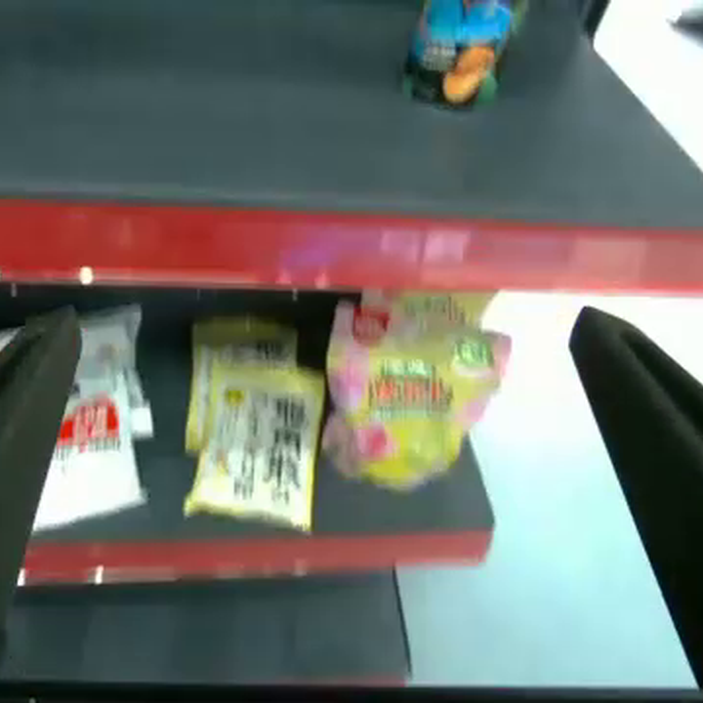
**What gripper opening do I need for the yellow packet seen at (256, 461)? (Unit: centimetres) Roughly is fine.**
About 12 centimetres.

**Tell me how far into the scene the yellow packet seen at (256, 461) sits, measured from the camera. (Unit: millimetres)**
About 699 millimetres.

